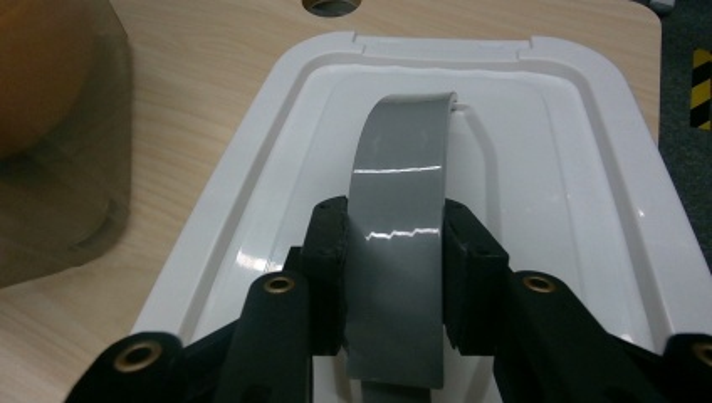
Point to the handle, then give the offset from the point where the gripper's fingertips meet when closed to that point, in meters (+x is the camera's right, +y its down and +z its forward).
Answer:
[400, 252], offset (0.002, 0.006, -0.025)

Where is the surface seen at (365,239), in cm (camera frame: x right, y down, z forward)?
(0.2, 0.9, 9.1)

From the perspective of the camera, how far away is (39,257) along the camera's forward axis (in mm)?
176

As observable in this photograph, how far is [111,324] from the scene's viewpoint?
180 millimetres

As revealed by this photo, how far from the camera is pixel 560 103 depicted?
230 millimetres

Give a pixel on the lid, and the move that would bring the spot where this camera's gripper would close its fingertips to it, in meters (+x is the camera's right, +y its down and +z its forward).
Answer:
[570, 193], offset (0.106, -0.010, 0.081)

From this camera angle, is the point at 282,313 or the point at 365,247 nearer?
the point at 282,313

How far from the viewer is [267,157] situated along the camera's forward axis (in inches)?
8.77

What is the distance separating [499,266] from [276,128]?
0.616 ft

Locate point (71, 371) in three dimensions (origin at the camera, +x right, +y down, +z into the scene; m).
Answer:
(-0.134, 0.080, 0.170)

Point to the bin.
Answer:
[57, 168]

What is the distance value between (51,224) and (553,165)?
259 millimetres

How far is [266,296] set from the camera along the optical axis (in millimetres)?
65

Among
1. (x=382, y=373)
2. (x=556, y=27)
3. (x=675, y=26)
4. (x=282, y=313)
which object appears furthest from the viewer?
(x=675, y=26)

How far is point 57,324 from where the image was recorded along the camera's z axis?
7.11 inches

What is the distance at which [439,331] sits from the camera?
0.08 meters

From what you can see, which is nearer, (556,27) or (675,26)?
(556,27)

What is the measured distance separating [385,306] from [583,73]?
0.23 m

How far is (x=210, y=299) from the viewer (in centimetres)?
18.1

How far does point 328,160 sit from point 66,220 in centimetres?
13.6
